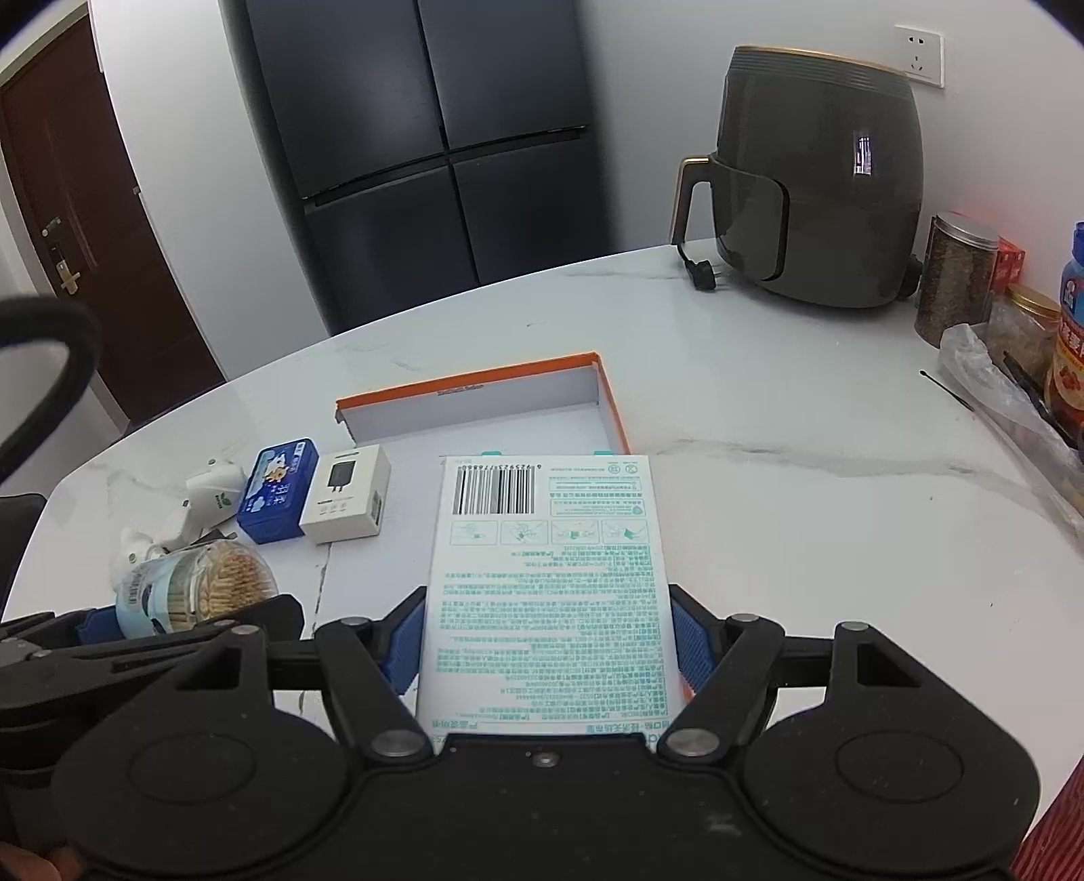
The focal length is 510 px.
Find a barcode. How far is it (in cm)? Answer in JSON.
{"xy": [483, 487], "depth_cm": 14.7}
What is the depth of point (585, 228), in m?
1.38
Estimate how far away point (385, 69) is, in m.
0.91
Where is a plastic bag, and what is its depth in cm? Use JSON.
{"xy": [954, 362], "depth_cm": 36.5}
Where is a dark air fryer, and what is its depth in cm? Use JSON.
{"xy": [814, 169], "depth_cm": 38.8}
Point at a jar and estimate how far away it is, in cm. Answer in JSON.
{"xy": [946, 273], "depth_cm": 38.6}
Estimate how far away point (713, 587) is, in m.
0.30
